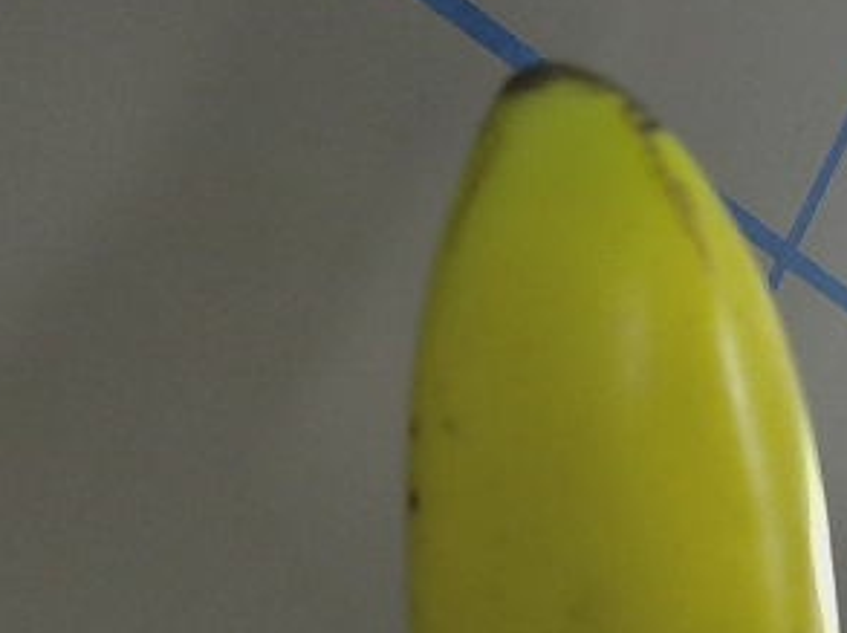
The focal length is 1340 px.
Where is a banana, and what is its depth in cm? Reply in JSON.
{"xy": [625, 631], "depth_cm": 13.9}
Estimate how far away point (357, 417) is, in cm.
48.7
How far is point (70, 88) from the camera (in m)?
0.384
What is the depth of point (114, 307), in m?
0.411
